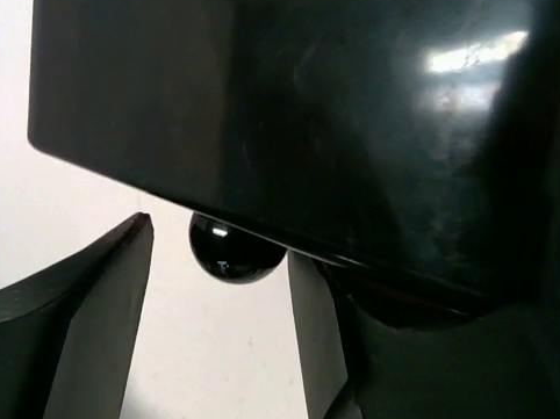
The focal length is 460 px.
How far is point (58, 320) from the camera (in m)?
0.07
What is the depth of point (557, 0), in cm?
5.8
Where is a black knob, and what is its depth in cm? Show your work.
Location: (239, 258)
Endpoints: (190, 238), (270, 271)
Apparent size = √((270 - 190)² + (271 - 238)²) = 87 px
True size ≈ 2.6 cm
Depth = focal length × true size / apparent size = 460 × 2.6 / 87 = 13.7 cm
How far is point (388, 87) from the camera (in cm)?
7.2
